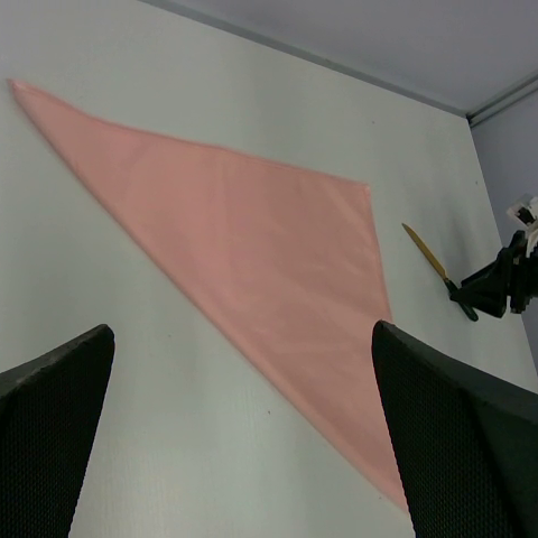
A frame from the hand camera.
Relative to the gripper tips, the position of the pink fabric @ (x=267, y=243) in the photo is higher.
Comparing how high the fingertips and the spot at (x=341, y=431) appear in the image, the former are higher.
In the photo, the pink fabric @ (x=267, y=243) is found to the right of the gripper.
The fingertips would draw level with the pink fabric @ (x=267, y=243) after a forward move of 0.282 meters.
